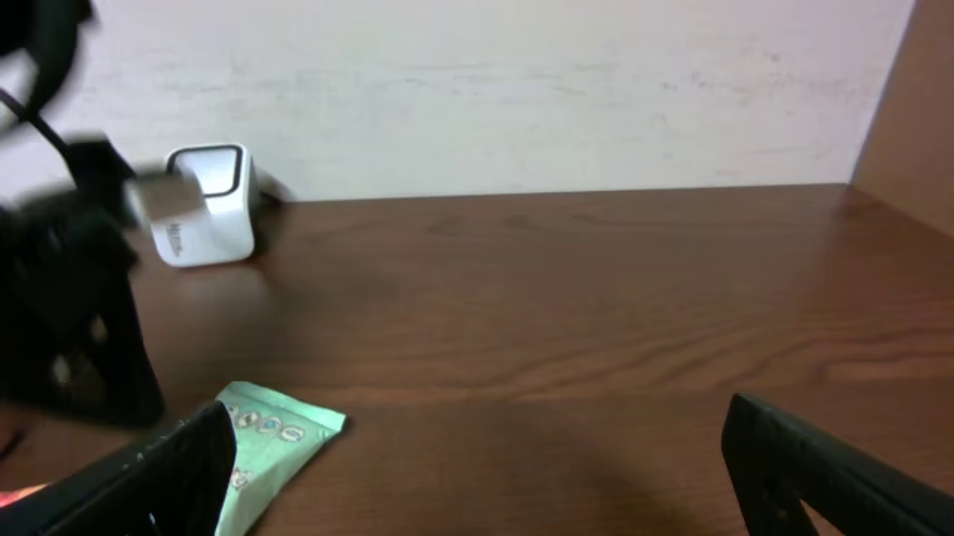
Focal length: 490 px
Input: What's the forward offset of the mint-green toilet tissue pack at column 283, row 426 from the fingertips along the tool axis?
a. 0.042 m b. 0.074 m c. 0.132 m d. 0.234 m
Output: c. 0.132 m
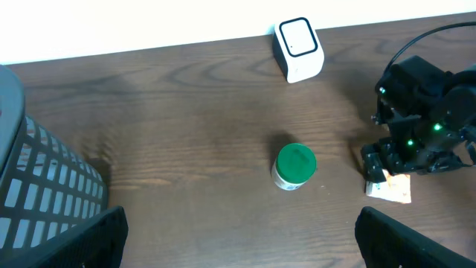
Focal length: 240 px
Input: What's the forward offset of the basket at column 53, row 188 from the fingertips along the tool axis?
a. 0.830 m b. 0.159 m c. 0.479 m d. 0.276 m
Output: b. 0.159 m
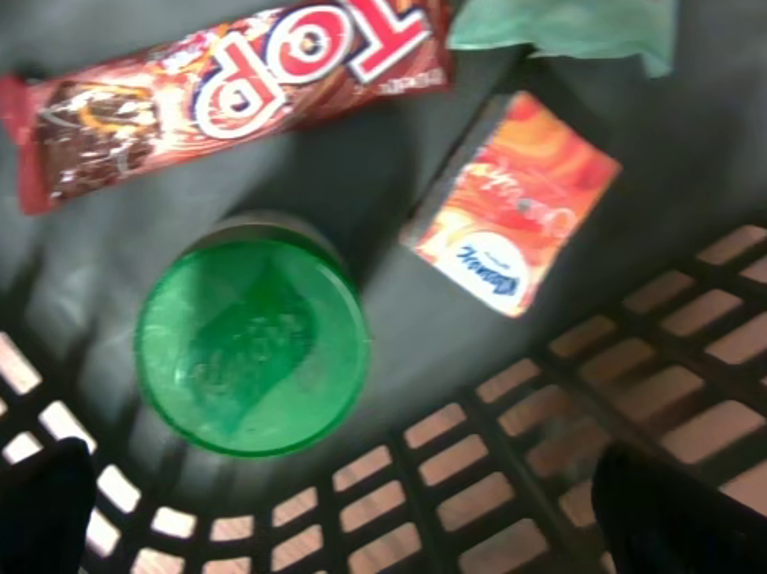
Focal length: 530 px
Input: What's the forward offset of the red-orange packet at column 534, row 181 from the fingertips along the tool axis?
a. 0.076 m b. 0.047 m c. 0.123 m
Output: c. 0.123 m
